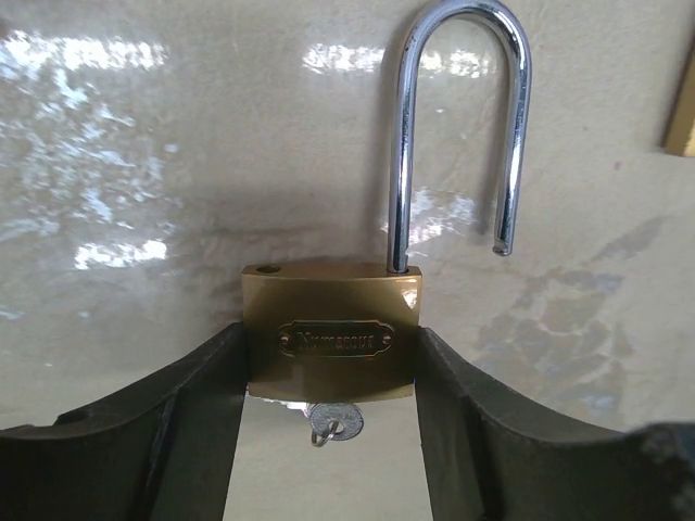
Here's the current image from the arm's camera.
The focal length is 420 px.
The surface at x=148, y=415 — depth? Use a full sentence.
From where the picture was taken, the surface at x=148, y=415 is about 7.2 cm away.
The surface at x=185, y=433 — depth? Use a full sentence.
From where the picture was taken, the surface at x=185, y=433 is about 8.5 cm away.
The surface at x=447, y=109 — depth? Use a full sentence.
From where the picture was taken, the surface at x=447, y=109 is about 13.5 cm away.
The surface at x=16, y=254 — depth? Use a full sentence.
From where the picture was taken, the surface at x=16, y=254 is about 12.5 cm away.
The surface at x=620, y=212 — depth? Use a full sentence.
From where the picture was taken, the surface at x=620, y=212 is about 16.7 cm away.
The surface at x=531, y=87 — depth? Use a full sentence.
From where the picture was taken, the surface at x=531, y=87 is about 13.8 cm away.
how far apart the surface at x=148, y=415 and the surface at x=131, y=45
Use a full sentence.
The 3D distance between the surface at x=148, y=415 and the surface at x=131, y=45 comes to 9.5 cm.
So how far away from us is the surface at x=131, y=45 in this picture? Use a full sentence.
The camera is separated from the surface at x=131, y=45 by 11.0 cm.
